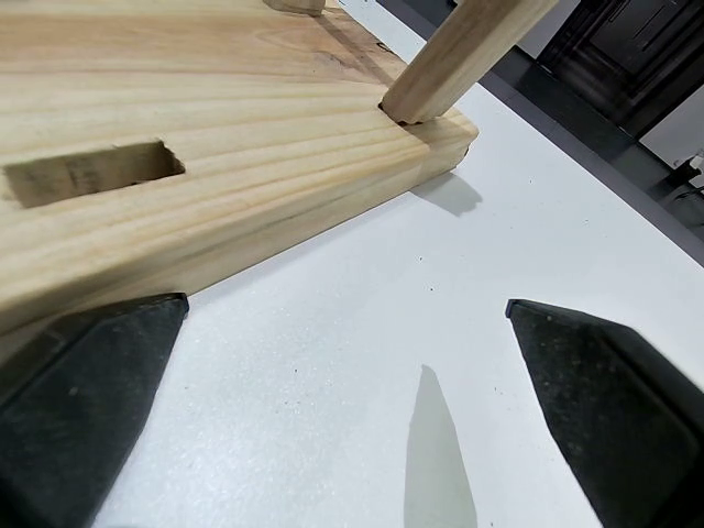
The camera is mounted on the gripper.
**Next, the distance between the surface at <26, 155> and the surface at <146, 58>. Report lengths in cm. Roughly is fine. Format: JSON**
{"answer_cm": 6}

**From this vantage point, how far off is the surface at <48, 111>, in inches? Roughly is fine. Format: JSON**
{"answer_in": 3}

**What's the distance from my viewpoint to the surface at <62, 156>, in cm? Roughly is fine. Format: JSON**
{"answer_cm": 8}

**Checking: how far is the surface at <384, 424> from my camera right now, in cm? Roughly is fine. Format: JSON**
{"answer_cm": 10}

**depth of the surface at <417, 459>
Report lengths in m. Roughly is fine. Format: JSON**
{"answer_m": 0.10}

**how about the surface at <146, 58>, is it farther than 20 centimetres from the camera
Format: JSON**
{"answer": false}

